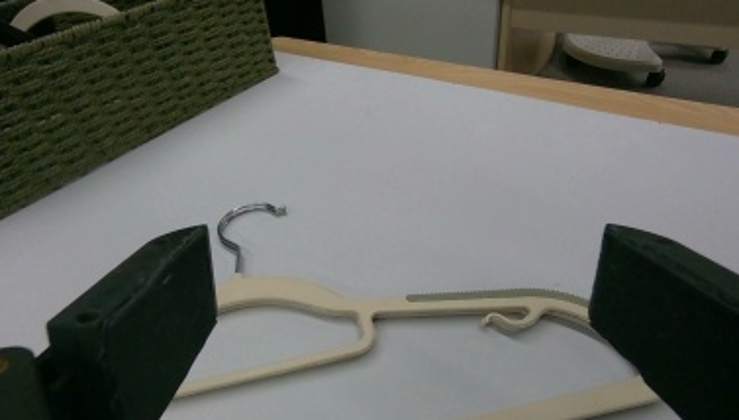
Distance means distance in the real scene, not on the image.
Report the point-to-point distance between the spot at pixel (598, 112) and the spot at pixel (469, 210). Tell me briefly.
Around 18.3 centimetres, point to point.

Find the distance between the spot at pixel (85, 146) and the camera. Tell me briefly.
The depth is 39.5 centimetres.

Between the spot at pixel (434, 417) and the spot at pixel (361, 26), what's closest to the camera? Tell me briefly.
It's the spot at pixel (434, 417).

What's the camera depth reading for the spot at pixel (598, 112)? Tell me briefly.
Close to 39.0 centimetres.

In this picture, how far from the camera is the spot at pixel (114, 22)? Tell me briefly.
Estimated at 38.7 centimetres.

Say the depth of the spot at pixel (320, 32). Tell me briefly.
Somewhere near 154.1 centimetres.

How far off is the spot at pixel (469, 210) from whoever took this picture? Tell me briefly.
Its depth is about 30.8 centimetres.

